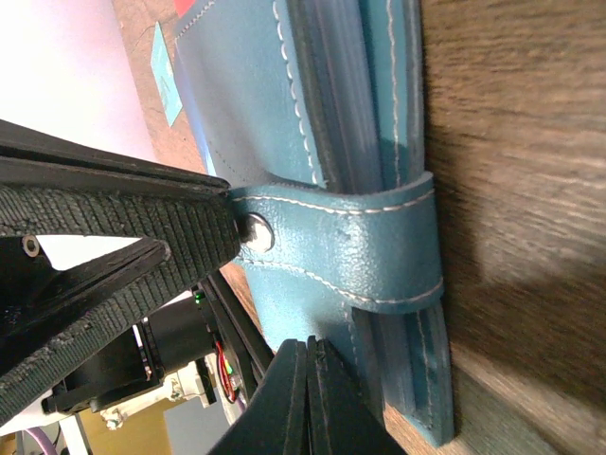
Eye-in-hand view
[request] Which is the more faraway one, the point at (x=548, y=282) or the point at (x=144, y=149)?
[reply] The point at (x=144, y=149).
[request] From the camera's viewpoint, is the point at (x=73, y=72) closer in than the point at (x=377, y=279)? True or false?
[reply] False.
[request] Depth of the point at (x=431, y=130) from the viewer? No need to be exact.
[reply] About 6 cm.
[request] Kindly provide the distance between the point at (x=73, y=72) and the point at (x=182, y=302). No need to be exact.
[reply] About 38 cm.
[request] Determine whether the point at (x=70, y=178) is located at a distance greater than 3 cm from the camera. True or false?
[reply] True.
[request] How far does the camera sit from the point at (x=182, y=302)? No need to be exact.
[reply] About 37 cm.
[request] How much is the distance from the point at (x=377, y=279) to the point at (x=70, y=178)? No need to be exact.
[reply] About 6 cm.
